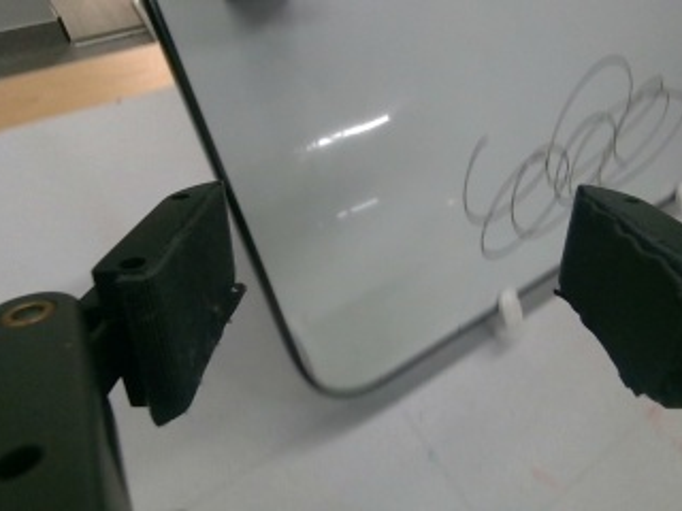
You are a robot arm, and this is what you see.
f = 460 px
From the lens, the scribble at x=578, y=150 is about 10.1 inches away.
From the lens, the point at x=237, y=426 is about 9.3 inches away.
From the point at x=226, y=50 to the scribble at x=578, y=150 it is 7.9 inches.
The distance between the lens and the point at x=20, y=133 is 13.8 inches.
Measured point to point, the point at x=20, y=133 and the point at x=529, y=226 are 14.1 inches apart.
